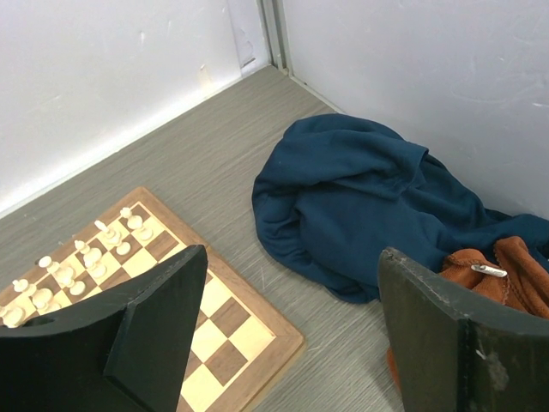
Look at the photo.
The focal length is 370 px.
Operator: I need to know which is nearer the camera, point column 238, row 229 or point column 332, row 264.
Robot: point column 332, row 264
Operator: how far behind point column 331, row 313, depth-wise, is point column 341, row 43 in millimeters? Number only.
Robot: 122
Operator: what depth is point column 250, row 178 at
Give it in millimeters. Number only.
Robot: 497
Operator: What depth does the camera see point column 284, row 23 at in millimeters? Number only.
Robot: 585
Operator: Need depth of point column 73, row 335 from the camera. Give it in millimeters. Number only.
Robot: 65
